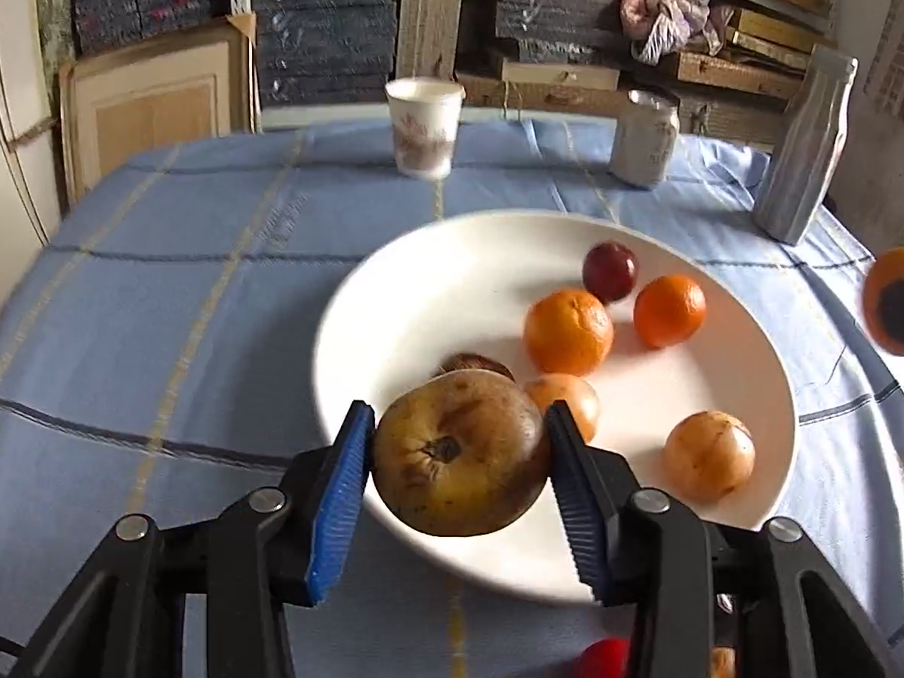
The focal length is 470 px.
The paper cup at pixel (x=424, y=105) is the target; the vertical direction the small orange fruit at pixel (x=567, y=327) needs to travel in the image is up.
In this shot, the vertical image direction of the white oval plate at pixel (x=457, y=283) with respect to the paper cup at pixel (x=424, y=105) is down.
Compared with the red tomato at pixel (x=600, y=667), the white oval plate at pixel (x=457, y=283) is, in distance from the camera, farther.
